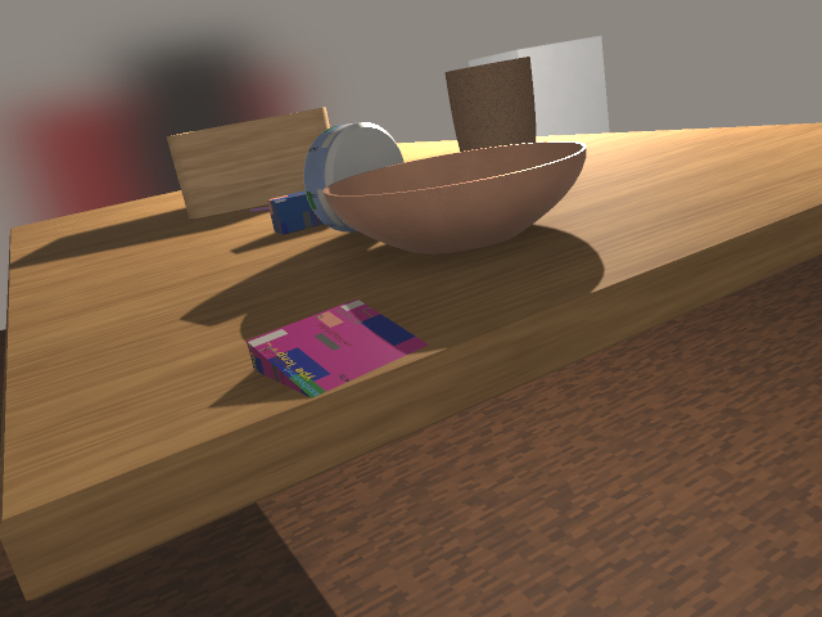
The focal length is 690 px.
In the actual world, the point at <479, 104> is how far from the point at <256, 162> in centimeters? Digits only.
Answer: 29.9
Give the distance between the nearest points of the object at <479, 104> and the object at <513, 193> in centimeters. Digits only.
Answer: 14.0
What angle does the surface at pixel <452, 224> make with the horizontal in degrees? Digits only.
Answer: 46
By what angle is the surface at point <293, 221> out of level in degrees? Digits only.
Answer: 90
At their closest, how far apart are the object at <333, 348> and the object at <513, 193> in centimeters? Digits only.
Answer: 8.6
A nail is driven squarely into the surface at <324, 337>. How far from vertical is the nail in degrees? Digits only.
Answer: 15
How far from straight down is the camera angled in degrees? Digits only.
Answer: 73
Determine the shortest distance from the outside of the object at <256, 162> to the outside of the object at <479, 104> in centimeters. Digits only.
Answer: 17.6
